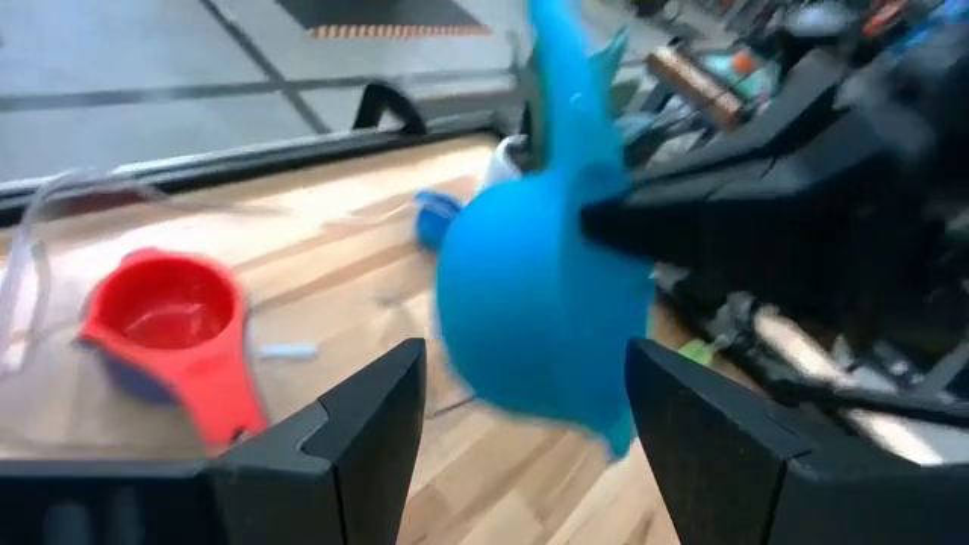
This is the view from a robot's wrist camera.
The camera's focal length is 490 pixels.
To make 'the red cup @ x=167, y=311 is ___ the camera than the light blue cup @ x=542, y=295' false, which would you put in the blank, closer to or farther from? closer to
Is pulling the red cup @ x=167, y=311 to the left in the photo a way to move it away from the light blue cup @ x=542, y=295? yes
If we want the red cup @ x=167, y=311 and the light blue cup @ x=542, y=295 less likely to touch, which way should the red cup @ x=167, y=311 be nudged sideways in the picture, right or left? left
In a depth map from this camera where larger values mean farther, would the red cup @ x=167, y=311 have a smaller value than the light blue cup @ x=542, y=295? no
